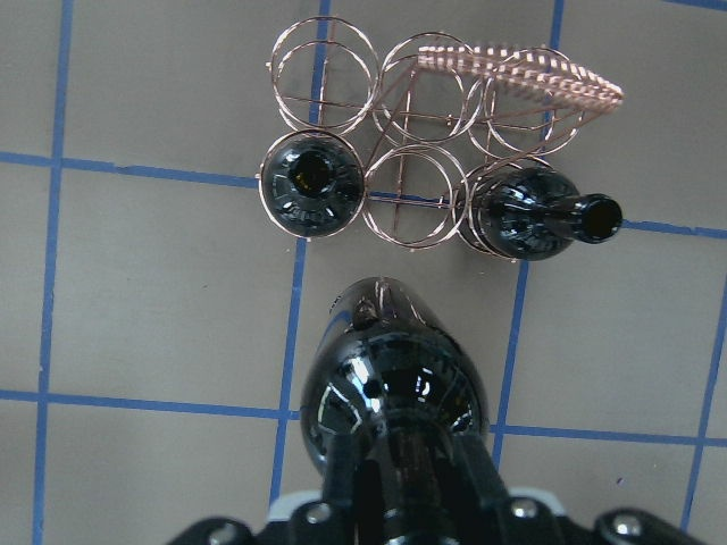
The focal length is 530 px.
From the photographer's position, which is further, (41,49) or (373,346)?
(41,49)

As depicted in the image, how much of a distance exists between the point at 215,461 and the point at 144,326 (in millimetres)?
161

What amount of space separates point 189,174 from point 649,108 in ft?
1.585

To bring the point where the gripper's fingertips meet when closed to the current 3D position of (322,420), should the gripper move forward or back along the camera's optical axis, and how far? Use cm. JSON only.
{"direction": "forward", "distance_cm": 3.6}

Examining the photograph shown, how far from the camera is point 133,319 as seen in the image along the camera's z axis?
532 millimetres

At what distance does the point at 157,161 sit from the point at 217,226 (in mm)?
85

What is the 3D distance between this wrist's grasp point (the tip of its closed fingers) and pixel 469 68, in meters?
0.160

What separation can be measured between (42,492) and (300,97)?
1.603ft

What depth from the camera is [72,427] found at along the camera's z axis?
53.9cm

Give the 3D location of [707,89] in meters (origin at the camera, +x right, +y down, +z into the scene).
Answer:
(0.361, -0.193, 0.559)

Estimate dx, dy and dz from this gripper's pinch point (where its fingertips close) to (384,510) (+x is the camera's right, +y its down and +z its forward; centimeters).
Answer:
(-0.8, -0.4, -3.8)

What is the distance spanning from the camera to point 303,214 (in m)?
0.361

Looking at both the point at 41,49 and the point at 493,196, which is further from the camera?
the point at 41,49

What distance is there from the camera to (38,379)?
0.531 metres

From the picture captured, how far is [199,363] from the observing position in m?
0.543

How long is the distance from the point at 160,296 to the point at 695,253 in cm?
57.6

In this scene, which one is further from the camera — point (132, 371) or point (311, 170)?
point (132, 371)

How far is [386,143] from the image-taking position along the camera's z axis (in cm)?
53.6

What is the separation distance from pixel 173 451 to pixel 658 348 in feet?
1.773

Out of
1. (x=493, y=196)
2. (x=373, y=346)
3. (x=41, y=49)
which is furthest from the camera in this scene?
(x=41, y=49)

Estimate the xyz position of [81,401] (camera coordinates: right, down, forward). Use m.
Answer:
(-0.297, 0.136, 0.537)

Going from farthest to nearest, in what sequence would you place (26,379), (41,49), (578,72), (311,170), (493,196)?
(26,379), (41,49), (493,196), (311,170), (578,72)

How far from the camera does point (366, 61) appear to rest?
52.4 centimetres

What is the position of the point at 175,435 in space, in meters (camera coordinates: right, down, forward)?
(-0.204, 0.175, 0.549)

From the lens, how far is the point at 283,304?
1.785 feet

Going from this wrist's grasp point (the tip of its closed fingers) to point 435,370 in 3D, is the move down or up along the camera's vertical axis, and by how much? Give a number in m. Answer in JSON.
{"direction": "up", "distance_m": 0.023}

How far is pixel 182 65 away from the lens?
0.510 meters
